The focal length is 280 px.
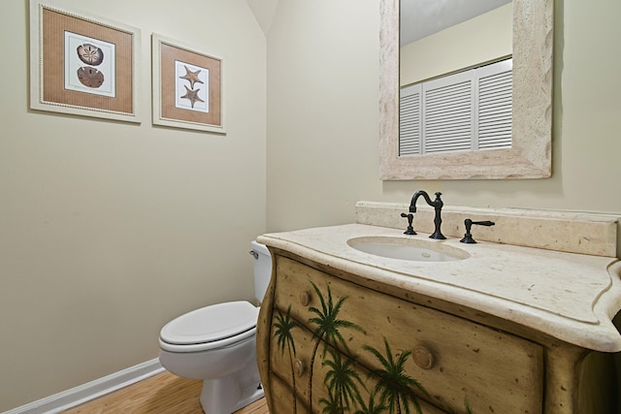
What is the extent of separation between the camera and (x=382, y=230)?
121cm

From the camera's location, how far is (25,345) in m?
1.31

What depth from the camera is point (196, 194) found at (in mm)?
1797

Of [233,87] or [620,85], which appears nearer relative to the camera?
[620,85]

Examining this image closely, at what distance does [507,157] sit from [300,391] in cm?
102

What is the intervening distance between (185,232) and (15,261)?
29.6 inches

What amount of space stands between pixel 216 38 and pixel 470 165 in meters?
1.73

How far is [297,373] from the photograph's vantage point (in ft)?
2.83

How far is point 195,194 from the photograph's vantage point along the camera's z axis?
70.6 inches

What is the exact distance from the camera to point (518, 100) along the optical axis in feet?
3.01

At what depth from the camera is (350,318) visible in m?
0.73

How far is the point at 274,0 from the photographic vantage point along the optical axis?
192 centimetres

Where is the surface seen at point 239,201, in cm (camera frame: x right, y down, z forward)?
(-51, -4, 200)

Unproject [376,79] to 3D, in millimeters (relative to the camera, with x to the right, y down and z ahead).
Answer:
(319, -614, 1339)

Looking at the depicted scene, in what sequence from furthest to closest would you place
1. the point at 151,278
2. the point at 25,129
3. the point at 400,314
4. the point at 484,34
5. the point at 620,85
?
the point at 151,278, the point at 25,129, the point at 484,34, the point at 620,85, the point at 400,314

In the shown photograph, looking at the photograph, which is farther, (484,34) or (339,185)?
(339,185)

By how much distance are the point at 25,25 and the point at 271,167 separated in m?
1.39

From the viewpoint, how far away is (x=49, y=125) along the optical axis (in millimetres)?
1338

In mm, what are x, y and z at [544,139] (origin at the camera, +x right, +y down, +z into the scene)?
(731, -212, 871)

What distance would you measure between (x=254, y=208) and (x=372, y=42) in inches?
51.4

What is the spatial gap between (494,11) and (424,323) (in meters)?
1.09

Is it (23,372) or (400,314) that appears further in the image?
(23,372)

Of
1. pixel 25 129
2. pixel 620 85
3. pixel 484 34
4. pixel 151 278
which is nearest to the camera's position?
pixel 620 85
